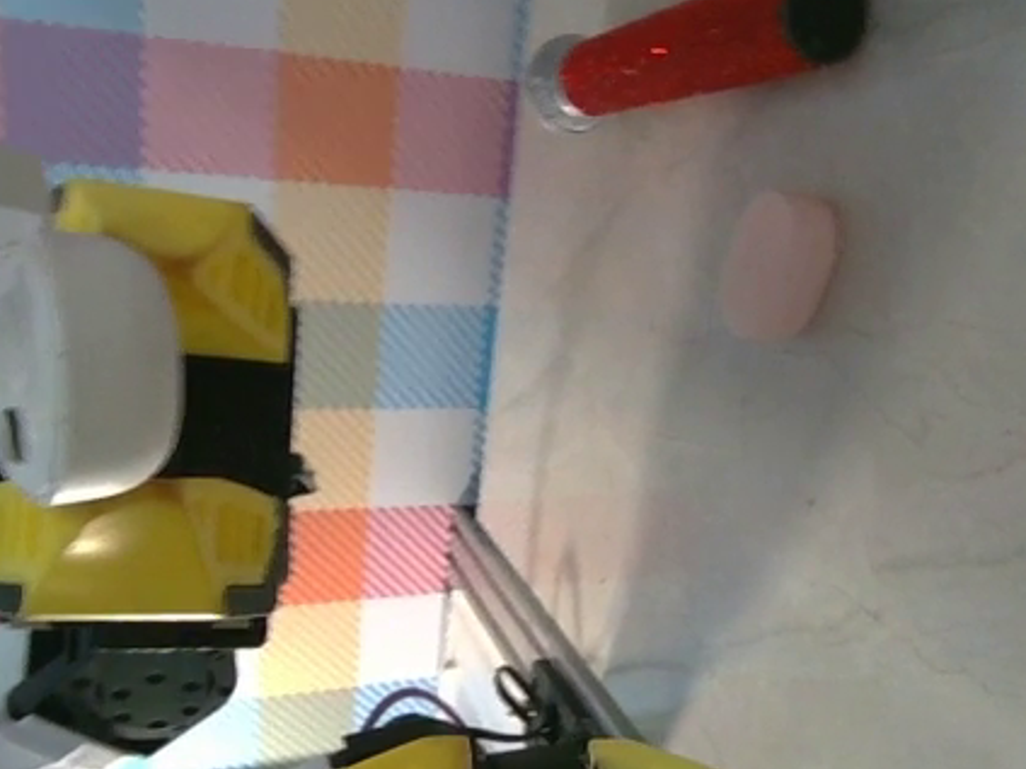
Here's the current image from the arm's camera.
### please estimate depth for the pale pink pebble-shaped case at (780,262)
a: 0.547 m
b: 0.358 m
b

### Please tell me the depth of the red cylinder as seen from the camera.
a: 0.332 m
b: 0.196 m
a

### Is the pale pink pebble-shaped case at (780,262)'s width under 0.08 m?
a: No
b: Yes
b

